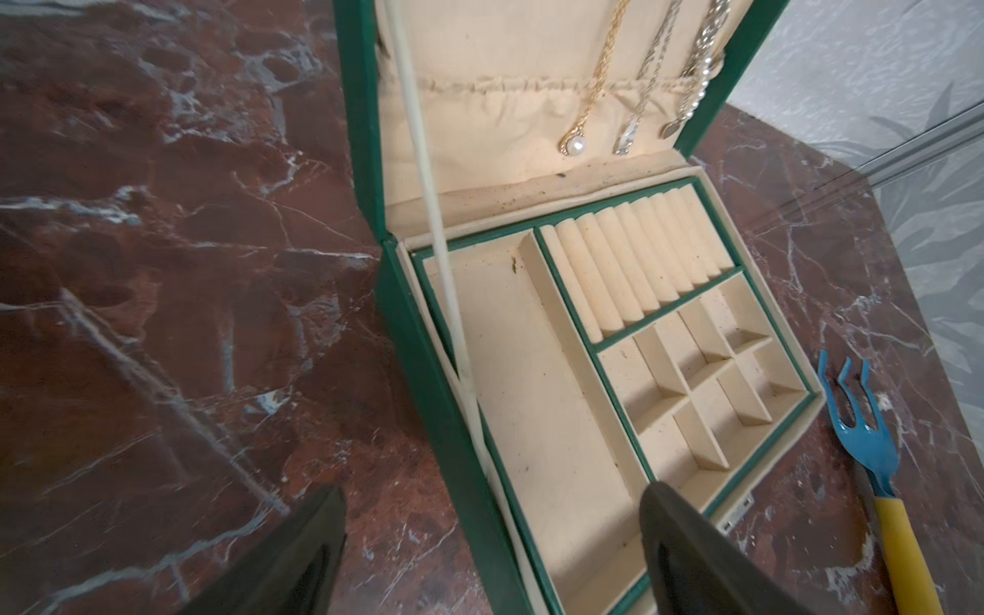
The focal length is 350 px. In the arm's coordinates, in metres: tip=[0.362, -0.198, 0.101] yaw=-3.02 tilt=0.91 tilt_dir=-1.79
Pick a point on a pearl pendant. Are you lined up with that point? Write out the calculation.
Pearl pendant: pixel (575, 145)
Where the gripper would land, going straight down: (420, 478)
Error right in the picture ≈ 0.058 m
Error up in the picture ≈ 0.156 m
Picture right, in the arm's axes = (cos(yaw), sin(yaw)) = (cos(-3.02), sin(-3.02)) = (-0.993, -0.121)
Picture up, in the arm's axes = (-sin(yaw), cos(yaw)) = (0.121, -0.993)
Move = error right × picture right + error up × picture up = 0.058 × (-0.993, -0.121) + 0.156 × (0.121, -0.993) = (-0.039, -0.162) m
Target = tip + move = (0.362, -0.198) + (-0.039, -0.162) = (0.323, -0.360) m
Distance to move = √((-0.039)² + (-0.162)²) = 0.167 m
Lined up (within 0.02 m)? 0.167 ≥ 0.02, so no
